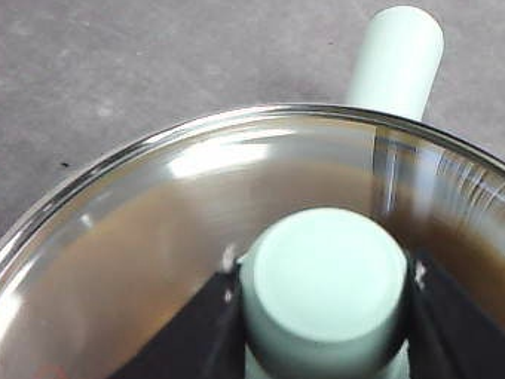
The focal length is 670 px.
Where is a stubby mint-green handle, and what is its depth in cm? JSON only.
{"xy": [401, 48], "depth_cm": 25.3}
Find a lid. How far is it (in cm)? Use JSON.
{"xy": [98, 265], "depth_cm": 16.4}
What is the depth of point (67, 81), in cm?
38.2
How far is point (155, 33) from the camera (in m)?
0.41
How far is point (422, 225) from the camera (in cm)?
18.2
